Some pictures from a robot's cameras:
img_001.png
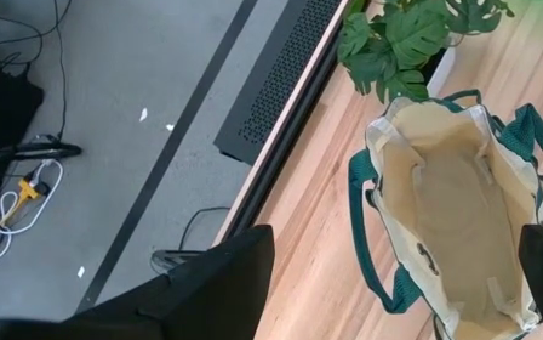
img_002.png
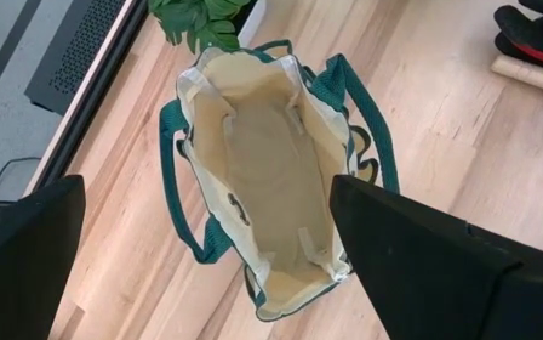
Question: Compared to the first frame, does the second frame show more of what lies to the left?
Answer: no

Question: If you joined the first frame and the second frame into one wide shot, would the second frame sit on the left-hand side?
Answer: no

